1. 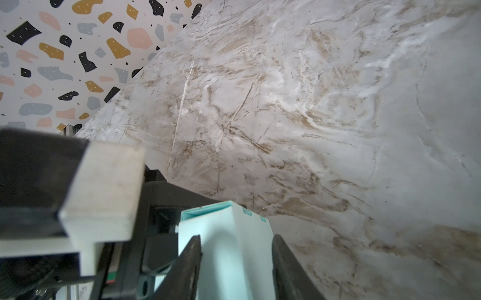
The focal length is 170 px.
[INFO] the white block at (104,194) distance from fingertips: 0.067 metres
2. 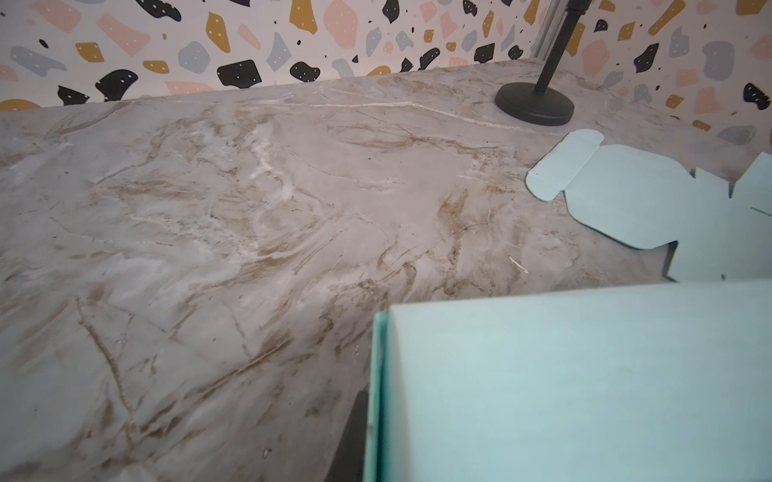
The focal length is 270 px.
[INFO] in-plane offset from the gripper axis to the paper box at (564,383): 0.041 metres right, then 0.037 metres up
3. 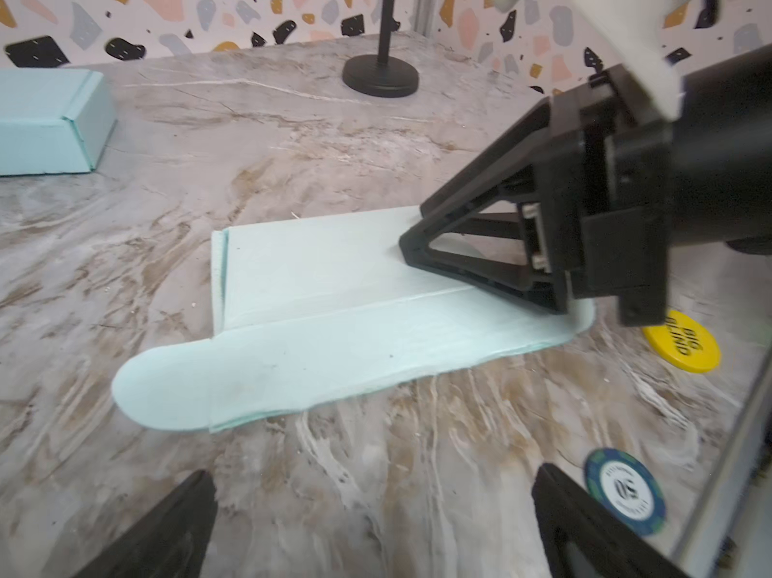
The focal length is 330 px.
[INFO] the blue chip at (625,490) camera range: 0.175 metres
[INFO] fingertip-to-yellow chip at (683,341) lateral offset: 0.230 metres right
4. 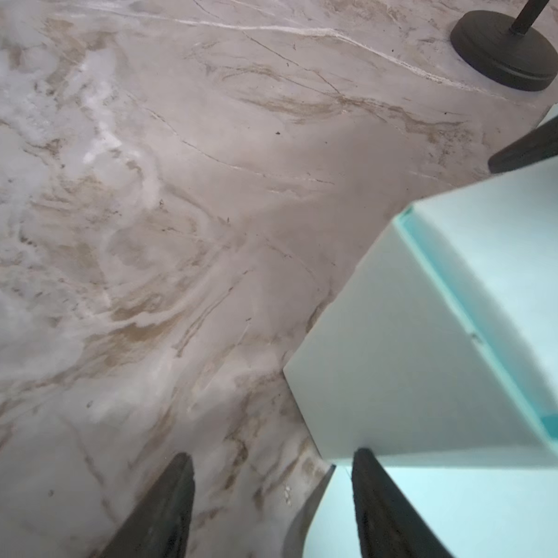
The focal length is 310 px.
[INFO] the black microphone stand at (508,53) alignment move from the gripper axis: 0.237 metres right, then 0.147 metres up
